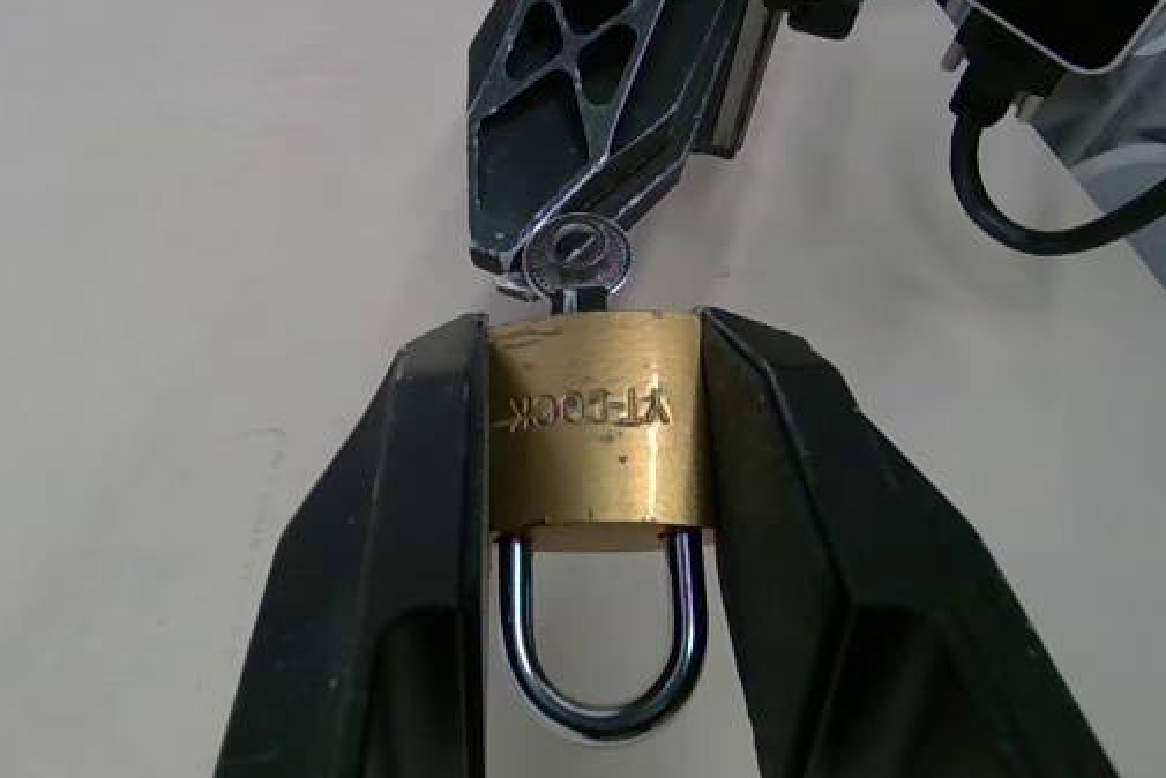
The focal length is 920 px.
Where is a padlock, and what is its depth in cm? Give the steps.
Pixel: (596, 446)
Edge pixels: (602, 312), (602, 739)
Apparent size = 739 - 312 = 427 px
Physical size ≈ 4.3 cm
Distance from the camera = focal length * physical size / apparent size = 920 * 4.3 / 427 = 9.3 cm
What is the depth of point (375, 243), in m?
0.229
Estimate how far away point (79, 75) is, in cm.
27.7
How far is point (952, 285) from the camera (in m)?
0.222
